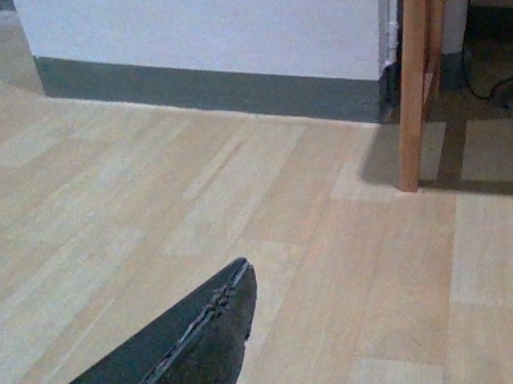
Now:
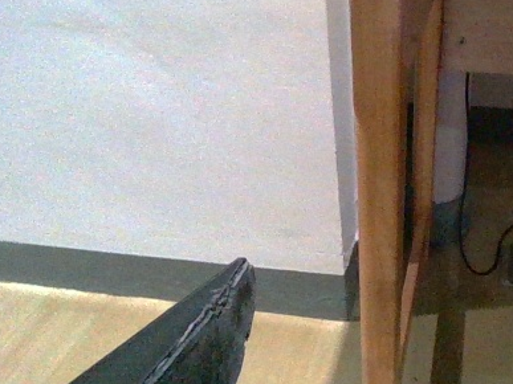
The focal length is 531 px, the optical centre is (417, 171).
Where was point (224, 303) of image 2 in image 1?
on the gripper
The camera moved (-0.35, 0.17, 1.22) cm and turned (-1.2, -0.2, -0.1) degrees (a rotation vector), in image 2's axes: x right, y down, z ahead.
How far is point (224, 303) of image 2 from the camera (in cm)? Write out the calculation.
Same point in image 1: it moves with the camera, so can't triangulate
Depth by eye: about 8.6 cm
